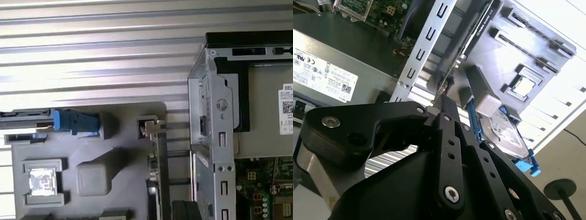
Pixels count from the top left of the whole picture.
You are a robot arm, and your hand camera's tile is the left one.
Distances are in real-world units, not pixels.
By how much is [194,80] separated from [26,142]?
23.2 centimetres

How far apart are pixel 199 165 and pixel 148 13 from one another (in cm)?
22.9

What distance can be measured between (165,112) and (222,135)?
176mm

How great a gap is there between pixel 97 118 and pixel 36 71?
0.127 m

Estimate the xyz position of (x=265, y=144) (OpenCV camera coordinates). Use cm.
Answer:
(9.9, 2.8, 21.6)

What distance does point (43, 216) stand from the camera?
369 millimetres

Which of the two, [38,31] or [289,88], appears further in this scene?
[38,31]

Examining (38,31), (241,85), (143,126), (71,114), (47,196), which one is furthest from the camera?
(38,31)

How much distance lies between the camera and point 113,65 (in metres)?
0.386

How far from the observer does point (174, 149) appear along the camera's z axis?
1.230 feet

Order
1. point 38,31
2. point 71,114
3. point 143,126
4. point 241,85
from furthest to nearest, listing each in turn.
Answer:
point 38,31
point 143,126
point 71,114
point 241,85

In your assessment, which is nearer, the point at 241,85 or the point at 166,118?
the point at 241,85

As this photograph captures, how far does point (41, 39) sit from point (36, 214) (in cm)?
24.4

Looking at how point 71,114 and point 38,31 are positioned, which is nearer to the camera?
point 71,114

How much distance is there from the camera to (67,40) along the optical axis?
393 mm

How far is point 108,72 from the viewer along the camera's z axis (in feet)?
1.267

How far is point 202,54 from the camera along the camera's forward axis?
0.239m

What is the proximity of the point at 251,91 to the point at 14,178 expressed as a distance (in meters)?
0.334

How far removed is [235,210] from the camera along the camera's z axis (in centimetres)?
20.0

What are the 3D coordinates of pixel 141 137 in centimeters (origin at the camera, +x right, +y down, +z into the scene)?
(-0.7, 3.5, 34.3)

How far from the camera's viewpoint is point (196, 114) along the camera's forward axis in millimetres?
366

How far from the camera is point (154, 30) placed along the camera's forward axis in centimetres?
38.5

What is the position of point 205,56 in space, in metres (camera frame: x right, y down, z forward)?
(0.049, -0.044, 0.220)
